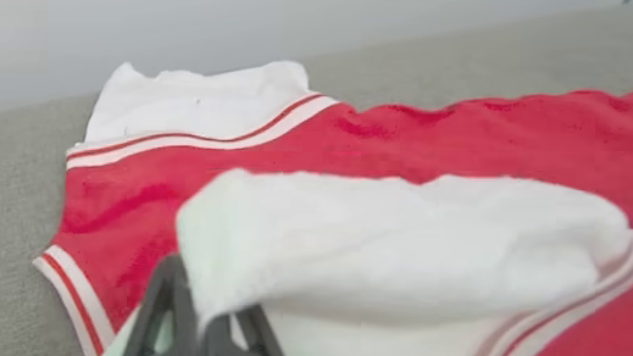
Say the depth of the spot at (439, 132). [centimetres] Roughly 35.9 cm.
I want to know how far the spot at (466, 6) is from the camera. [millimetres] About 687 mm from the camera.
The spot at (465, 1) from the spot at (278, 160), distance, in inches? About 17.4 in apart.
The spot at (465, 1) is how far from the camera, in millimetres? Close to 681 mm.
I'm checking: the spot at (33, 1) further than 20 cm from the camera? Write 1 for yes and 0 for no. 1
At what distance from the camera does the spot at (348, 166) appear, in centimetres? Depth: 32.3 cm.
